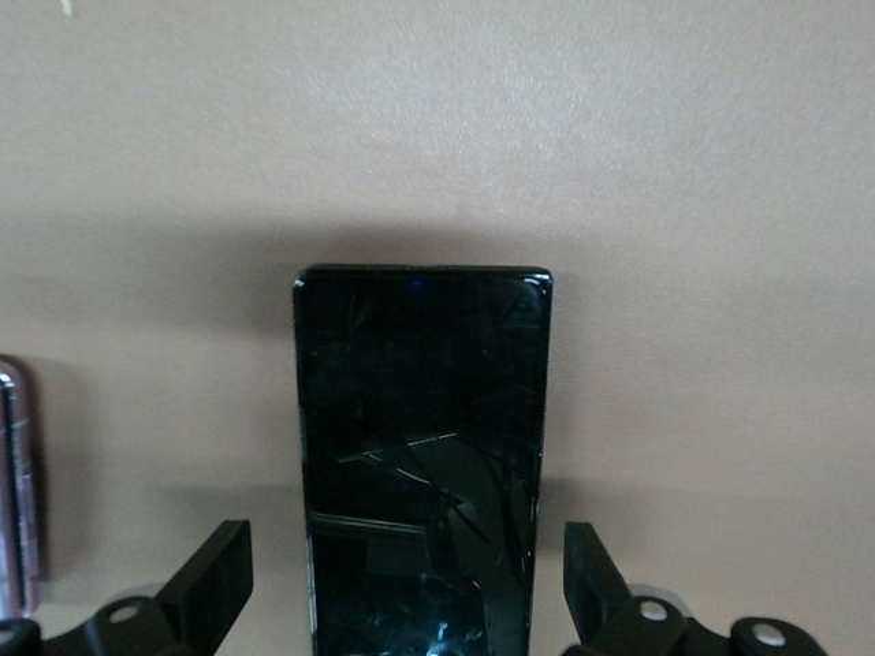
The z-distance from the camera to the long black phone near (424, 358) is 14.3 cm.
The in-plane displacement between the gripper axis and the long black phone near (424, 358) amounts to 0.6 cm right and 5.7 cm up.
